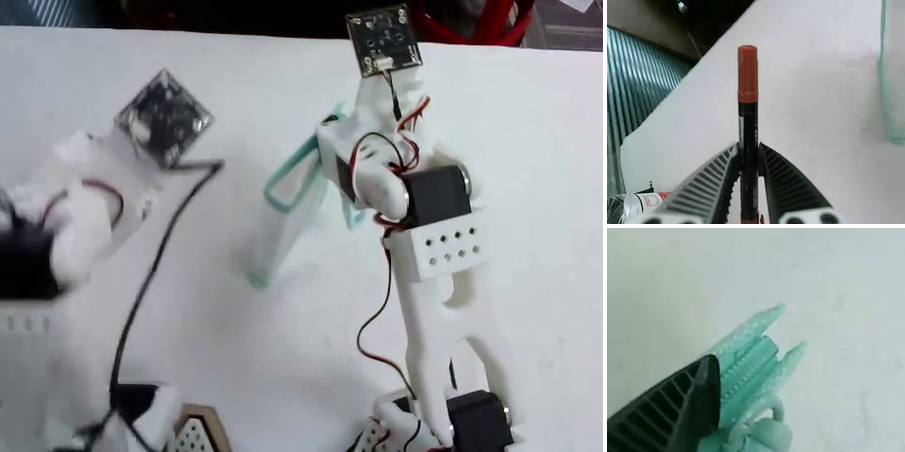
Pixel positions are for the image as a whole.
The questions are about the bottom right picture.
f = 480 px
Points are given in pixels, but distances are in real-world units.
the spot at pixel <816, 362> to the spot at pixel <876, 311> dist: 5.4 centimeters
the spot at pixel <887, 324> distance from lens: 32.5 centimeters
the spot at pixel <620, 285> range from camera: 32.5 centimeters
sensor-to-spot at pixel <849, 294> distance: 32.8 centimeters
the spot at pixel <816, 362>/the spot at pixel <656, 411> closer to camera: the spot at pixel <656, 411>
